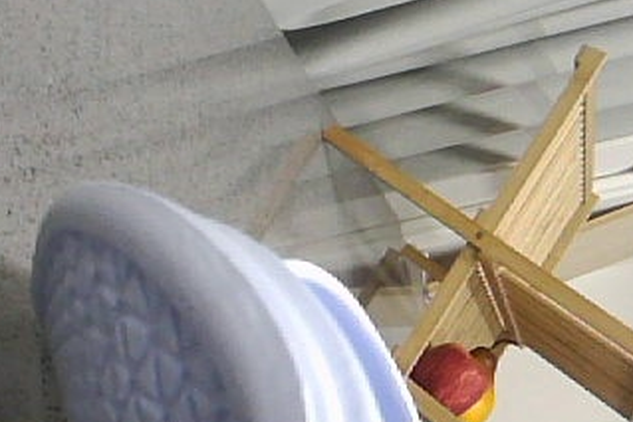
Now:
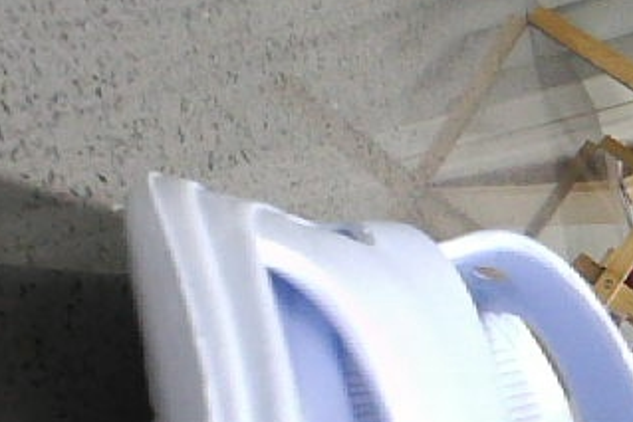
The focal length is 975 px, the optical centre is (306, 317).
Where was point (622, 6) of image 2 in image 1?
[412, 128]
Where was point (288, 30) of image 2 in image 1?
[42, 130]
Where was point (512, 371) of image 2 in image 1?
out of view
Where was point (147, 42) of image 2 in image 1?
out of view
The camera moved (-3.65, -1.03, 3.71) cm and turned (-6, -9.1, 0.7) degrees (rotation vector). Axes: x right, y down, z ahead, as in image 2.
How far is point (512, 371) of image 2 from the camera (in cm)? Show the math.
In image 1: out of view, so can't triangulate
Estimated depth ≈ 21.0 cm
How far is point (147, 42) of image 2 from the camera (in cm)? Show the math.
In image 1: out of view, so can't triangulate
Estimated depth ≈ 25.7 cm
